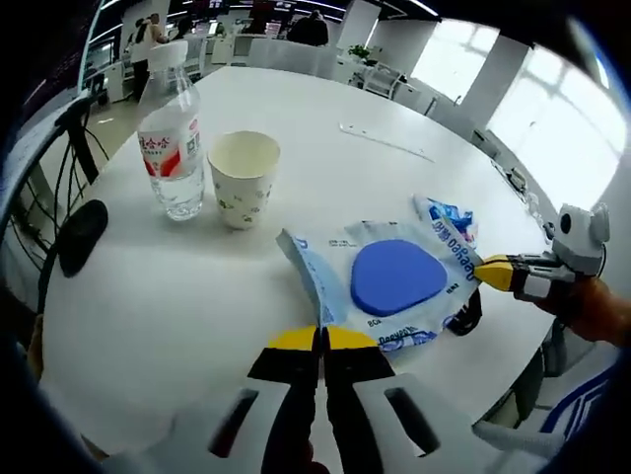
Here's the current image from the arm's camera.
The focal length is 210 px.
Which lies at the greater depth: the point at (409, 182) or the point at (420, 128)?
the point at (420, 128)
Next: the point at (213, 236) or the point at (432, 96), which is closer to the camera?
the point at (213, 236)
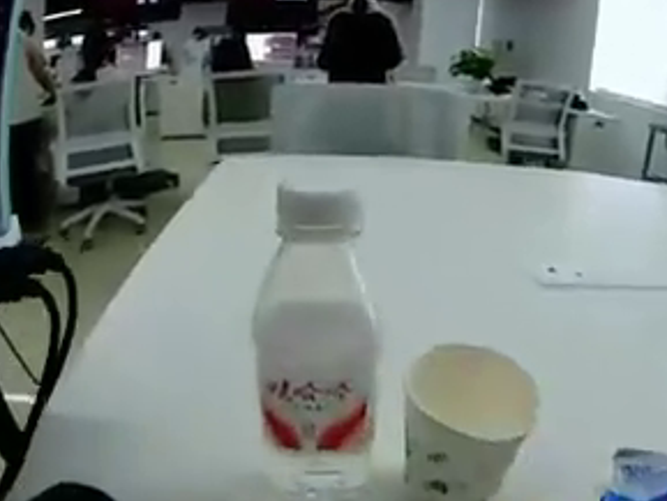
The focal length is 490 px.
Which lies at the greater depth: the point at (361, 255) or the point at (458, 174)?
the point at (458, 174)
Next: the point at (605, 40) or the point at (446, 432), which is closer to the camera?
the point at (446, 432)
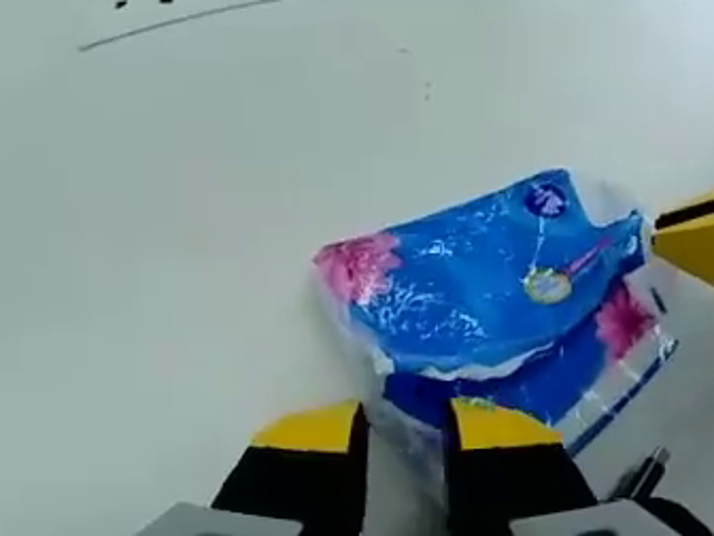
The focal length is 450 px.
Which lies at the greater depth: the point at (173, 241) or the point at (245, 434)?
the point at (173, 241)
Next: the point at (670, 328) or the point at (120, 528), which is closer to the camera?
the point at (120, 528)
